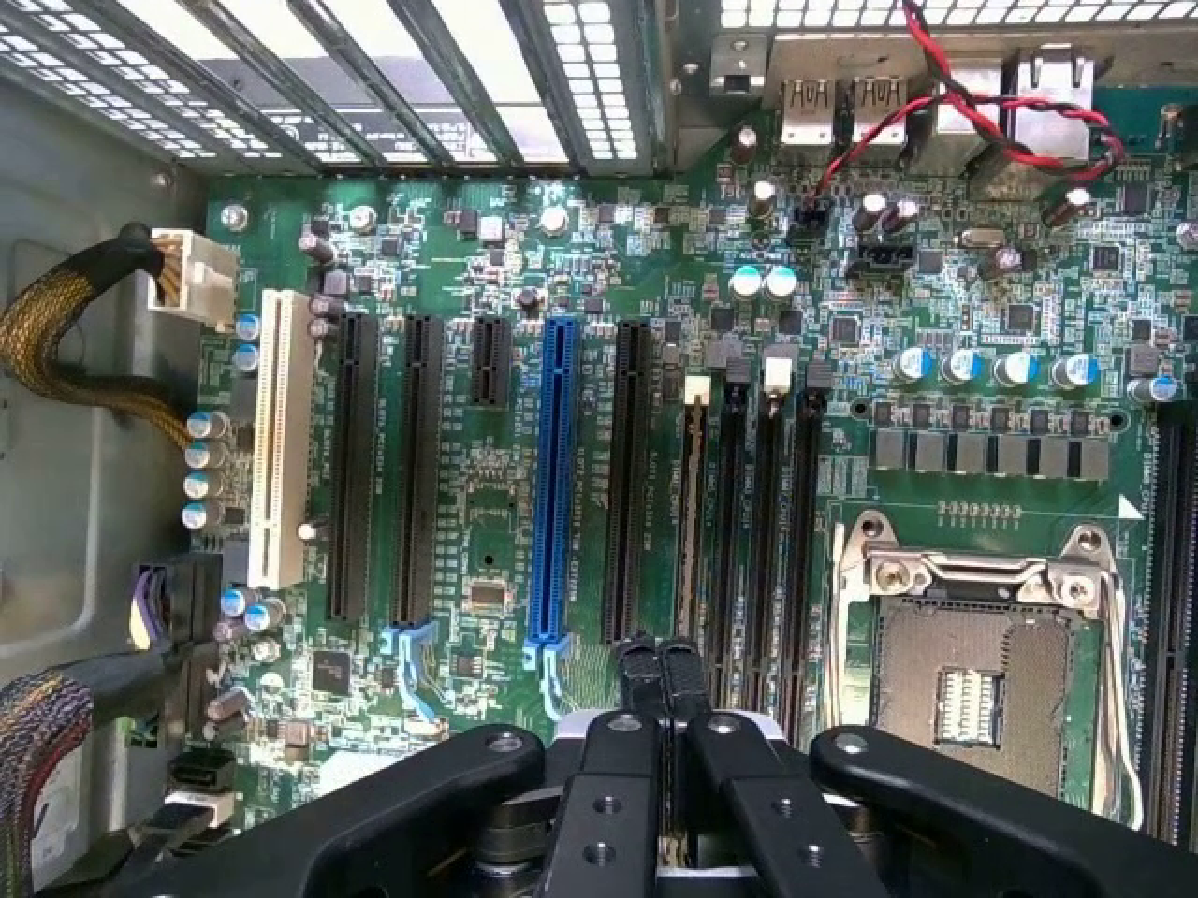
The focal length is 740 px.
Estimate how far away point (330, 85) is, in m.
0.17
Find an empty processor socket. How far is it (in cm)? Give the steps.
Location: (974, 676)
Endpoints: (877, 686), (1062, 702)
Span in the image = √((1062 − 877)² + (702 − 686)²) = 186 px
True span ≈ 4.8 cm
Distance = focal length × true span ÷ span in the image = 740 × 4.8 ÷ 186 = 19.1 cm
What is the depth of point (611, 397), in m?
0.21
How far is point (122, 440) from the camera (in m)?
0.21
